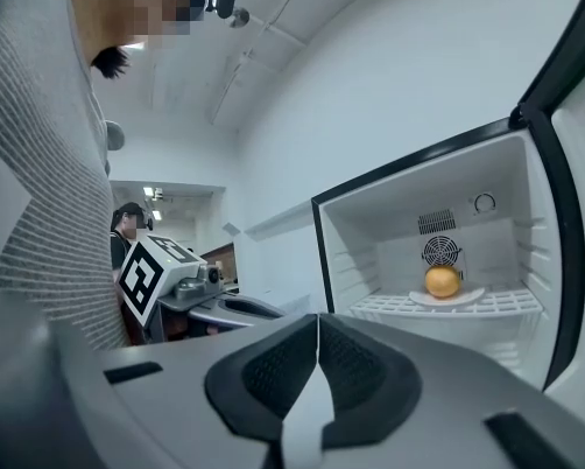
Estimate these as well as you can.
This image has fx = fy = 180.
Which sits further from the lens, the fruit located at (443, 280) or point (302, 268)?
point (302, 268)

How far away does point (368, 307) sit from the point where this was shot in inches? Number only.
13.3

From this vantage point, how far off is point (435, 259) in inches? Number only.
13.3

What's the range from the camera to point (208, 125) in inches? Number only.
91.4

Is point (388, 272) nearer the camera than point (307, 96) is? Return a boolean.
True

Let me know the depth of point (198, 162). Measure in inches. Number only.
86.3

